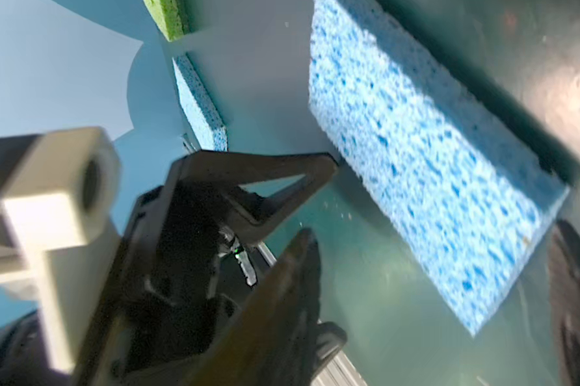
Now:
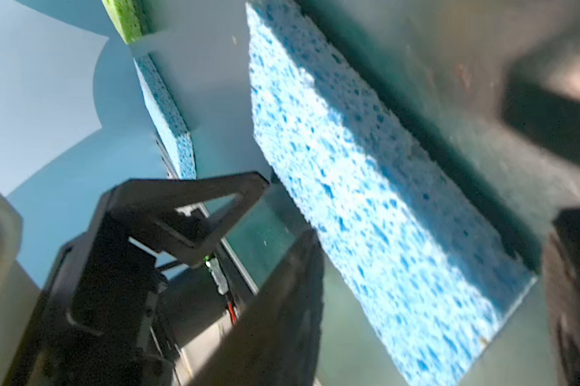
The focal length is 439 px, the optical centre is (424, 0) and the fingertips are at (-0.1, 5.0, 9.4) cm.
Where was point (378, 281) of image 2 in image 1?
[427, 215]
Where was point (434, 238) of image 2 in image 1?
[484, 158]
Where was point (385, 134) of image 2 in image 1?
[438, 82]
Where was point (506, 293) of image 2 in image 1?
[546, 198]
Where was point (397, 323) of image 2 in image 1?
[444, 252]
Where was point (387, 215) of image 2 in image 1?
[441, 147]
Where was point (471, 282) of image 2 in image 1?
[517, 189]
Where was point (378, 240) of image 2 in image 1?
[430, 174]
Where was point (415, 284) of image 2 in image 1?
[464, 207]
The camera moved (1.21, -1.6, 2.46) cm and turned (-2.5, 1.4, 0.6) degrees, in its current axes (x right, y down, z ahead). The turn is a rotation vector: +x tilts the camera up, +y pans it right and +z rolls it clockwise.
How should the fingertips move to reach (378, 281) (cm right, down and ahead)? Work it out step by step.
Same point in image 1: (427, 215)
Lens distortion: small
With the camera's turn undone = (427, 215) rotated by (2.5, -1.4, -0.6) degrees = (418, 192)
Shift in y = 192 - 281 = -89 px
Pixels from centre = 192 - 0 = 192 px
Depth = (focal length * move down - pixels from centre * move ahead) / shift = (439 * (-1.6) - 192 * 2.46) / (-89) = (-702.4 - 472.32) / (-89) = -1174.72 / (-89) = 13.2 cm
Right of the camera: about -1.4 cm
Down from the camera: about 8.0 cm
Offset = (right, down, depth) - fingertips = (-1.4, 8.0, 13.2) - (-0.1, 5.0, 9.4) = (-1.3, 3.0, 3.8) cm
Between the fingers? no
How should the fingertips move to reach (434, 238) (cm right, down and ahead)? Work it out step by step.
Same point in image 1: (484, 158)
Lens distortion: small
With the camera's turn undone = (484, 158) rotated by (2.5, -1.4, -0.6) degrees = (474, 136)
Shift in y = 136 - 238 = -102 px
Pixels from centre = 136 - 0 = 136 px
Depth = (focal length * move down - pixels from centre * move ahead) / shift = (439 * (-1.6) - 136 * 2.46) / (-102) = (-702.4 - 334.56) / (-102) = -1036.96 / (-102) = 10.2 cm
Right of the camera: about 0.2 cm
Down from the camera: about 5.2 cm
Offset = (right, down, depth) - fingertips = (0.2, 5.2, 10.2) - (-0.1, 5.0, 9.4) = (0.3, 0.2, 0.8) cm
Between the fingers? maybe
